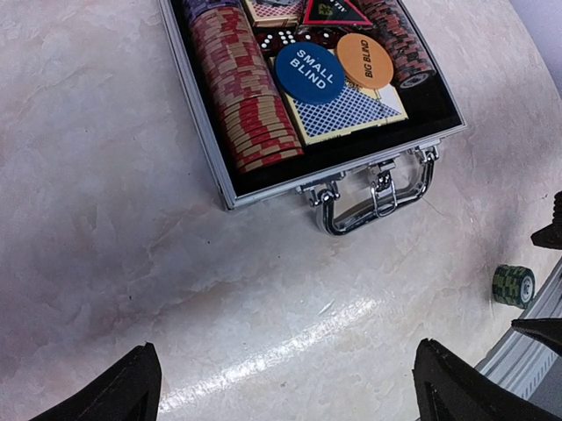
For point [497, 114] versus the orange disc at [364, 60], the deeper object is point [497, 114].
Relative to the camera, point [479, 209] sits at a depth of 25.9 centimeters.
From the viewpoint of this photo, the blue card deck at [351, 110] is 19.6 centimeters away.
Seen from the camera, the blue disc at [308, 72] lies at a depth of 18.7 centimeters.
Point [133, 18] sits 18.5 centimeters from the camera.
